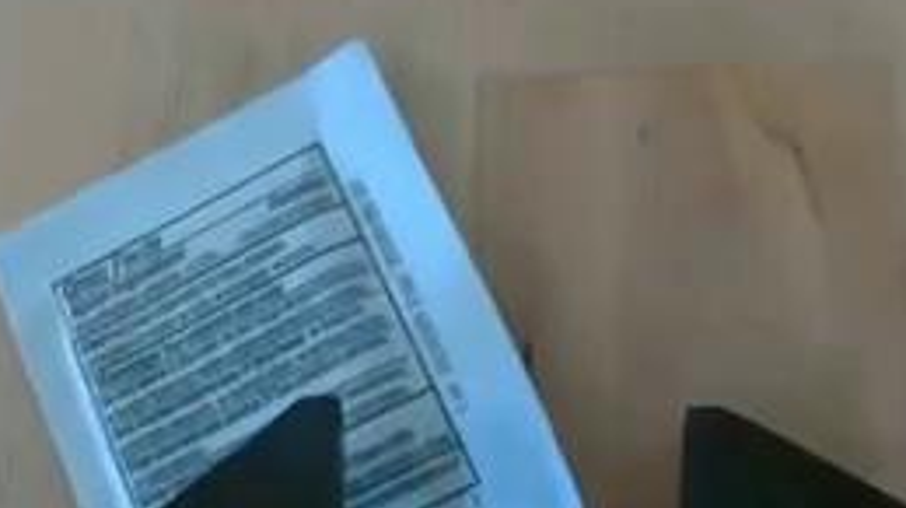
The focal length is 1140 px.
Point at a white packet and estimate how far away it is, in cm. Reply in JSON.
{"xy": [246, 278], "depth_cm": 12.2}
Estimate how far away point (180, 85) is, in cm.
13.1
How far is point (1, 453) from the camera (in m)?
0.12
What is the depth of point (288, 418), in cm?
10.1
